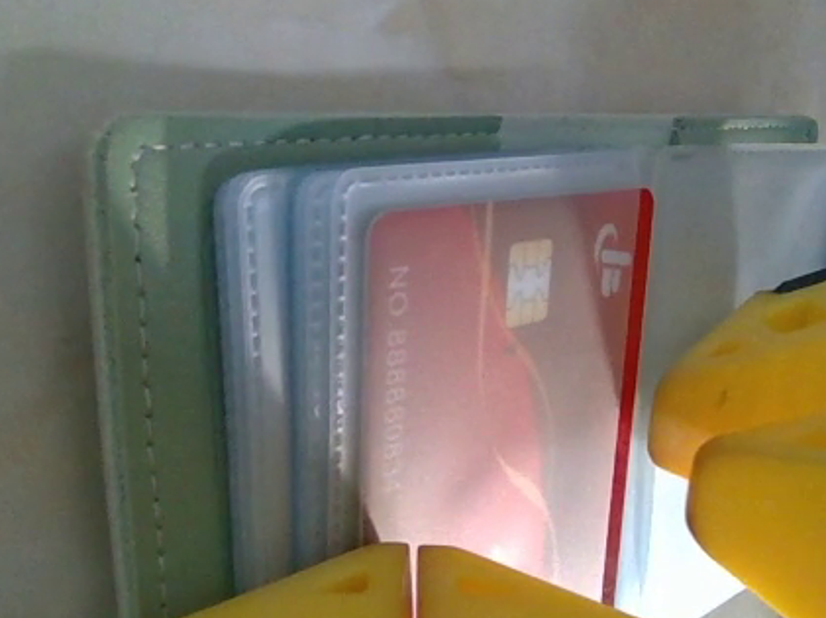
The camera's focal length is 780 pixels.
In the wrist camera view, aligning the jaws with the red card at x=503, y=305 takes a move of 11 millimeters to the right and 30 millimeters up.
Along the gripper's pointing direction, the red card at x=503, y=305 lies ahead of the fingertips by 16 millimeters.
